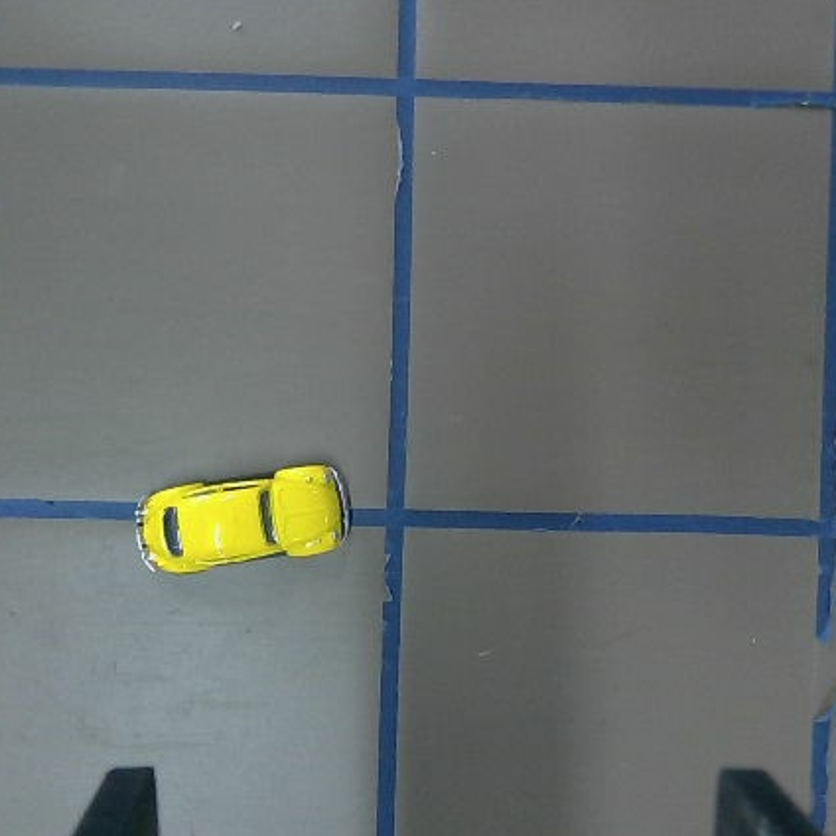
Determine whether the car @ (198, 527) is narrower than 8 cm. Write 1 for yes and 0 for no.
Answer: 1
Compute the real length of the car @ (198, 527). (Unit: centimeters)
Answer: 11.2 cm
